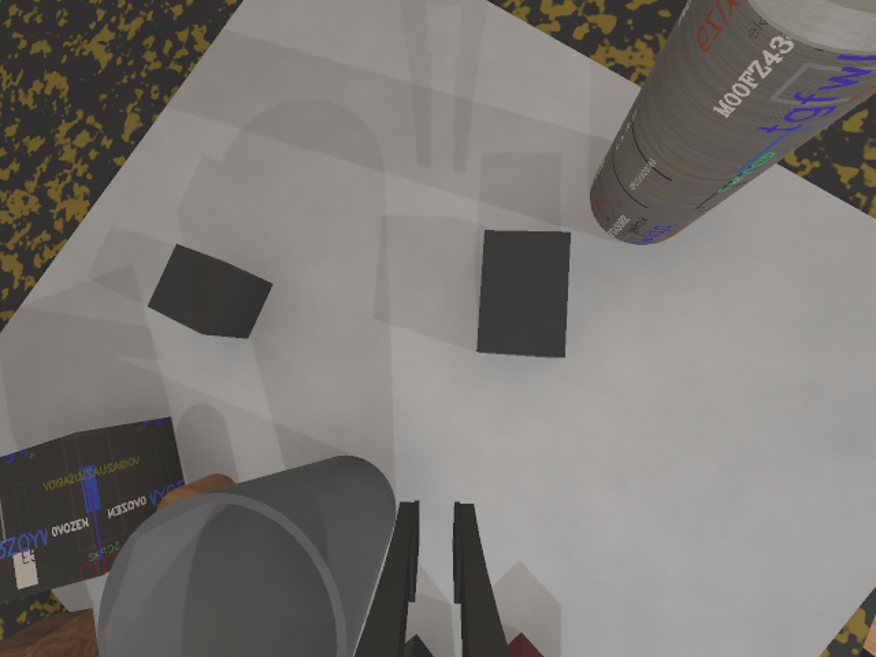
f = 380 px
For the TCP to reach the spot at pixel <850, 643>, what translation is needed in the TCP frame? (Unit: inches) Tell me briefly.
Estimate: 7.5 in to the right, 3.9 in down and 1.3 in forward.
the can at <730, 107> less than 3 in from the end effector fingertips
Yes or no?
no
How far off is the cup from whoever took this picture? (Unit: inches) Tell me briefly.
It's roughly 6.9 in from the lens.
